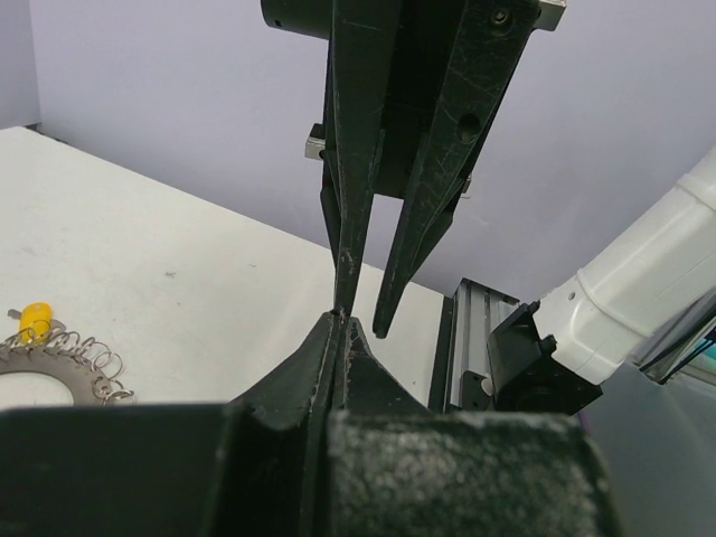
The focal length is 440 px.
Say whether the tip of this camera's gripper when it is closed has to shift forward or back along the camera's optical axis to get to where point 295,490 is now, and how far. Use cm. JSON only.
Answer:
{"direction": "back", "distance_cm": 9.3}

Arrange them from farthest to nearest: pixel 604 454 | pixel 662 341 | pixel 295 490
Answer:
1. pixel 662 341
2. pixel 604 454
3. pixel 295 490

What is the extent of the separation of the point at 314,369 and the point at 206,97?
64.8 cm

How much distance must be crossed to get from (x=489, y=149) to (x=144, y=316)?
0.46 m

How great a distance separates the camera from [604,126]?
1.722 ft

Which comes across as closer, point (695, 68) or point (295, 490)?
point (295, 490)

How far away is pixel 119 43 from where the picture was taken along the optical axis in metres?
0.63

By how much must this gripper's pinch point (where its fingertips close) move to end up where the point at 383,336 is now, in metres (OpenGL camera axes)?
(0.016, -0.007, -0.021)

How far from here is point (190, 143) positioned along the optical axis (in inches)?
26.89

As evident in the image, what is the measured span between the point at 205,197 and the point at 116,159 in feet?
0.54

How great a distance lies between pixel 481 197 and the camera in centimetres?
61.0

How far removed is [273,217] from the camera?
0.71 metres

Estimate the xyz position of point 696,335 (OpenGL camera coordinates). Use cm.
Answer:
(45.3, -8.2, -57.7)

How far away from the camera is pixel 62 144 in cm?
66.6

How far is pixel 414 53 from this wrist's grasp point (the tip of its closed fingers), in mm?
96

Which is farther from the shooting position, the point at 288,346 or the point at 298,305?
the point at 298,305

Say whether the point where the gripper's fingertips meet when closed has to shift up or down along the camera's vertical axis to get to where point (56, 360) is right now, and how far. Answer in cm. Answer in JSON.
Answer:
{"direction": "down", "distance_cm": 5.6}

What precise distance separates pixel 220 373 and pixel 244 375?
0.02 m

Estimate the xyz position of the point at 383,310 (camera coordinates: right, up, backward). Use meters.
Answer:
(0.010, -0.014, -0.164)

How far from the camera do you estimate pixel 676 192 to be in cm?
28.7

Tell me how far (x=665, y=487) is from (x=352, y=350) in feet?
1.71

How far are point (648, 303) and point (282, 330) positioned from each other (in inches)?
13.22

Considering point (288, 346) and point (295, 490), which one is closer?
point (295, 490)

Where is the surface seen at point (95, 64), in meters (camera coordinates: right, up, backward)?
(-0.393, 0.317, -0.658)

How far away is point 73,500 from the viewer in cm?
3.0

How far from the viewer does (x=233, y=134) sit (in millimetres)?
660

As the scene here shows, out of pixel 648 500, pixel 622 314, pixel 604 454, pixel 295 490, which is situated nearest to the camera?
pixel 295 490
